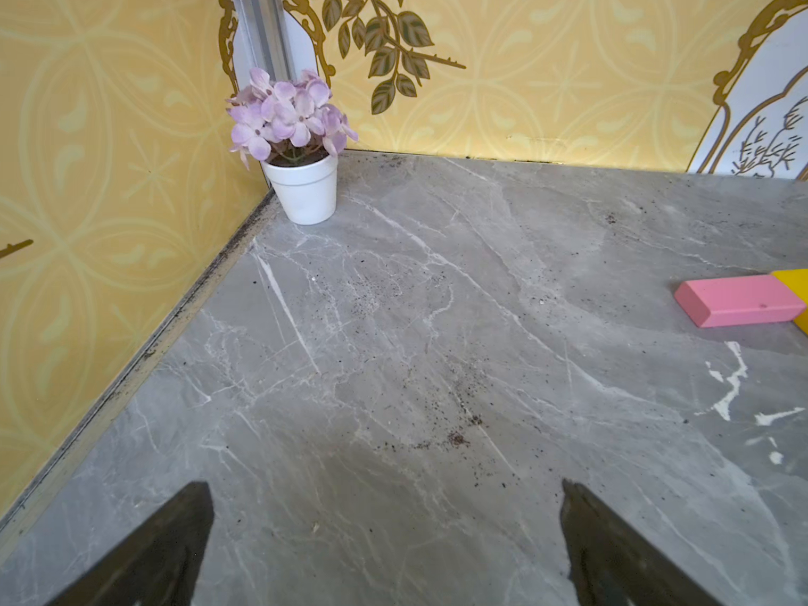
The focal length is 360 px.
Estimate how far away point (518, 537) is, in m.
0.17
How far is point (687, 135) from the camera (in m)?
0.38
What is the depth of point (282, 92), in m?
0.27
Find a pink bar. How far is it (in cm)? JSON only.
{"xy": [756, 298], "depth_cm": 23.1}
